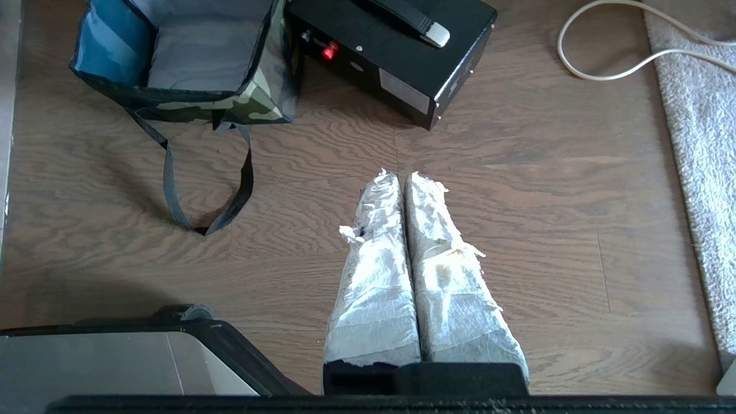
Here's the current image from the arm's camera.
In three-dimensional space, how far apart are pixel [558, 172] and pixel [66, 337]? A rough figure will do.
70 centimetres
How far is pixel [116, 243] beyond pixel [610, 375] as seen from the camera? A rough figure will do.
10 centimetres
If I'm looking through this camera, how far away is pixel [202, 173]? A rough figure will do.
67 centimetres
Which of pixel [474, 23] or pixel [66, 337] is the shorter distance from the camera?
Pixel [66, 337]
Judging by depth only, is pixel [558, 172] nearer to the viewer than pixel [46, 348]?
Nope
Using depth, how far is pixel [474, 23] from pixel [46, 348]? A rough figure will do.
65 centimetres
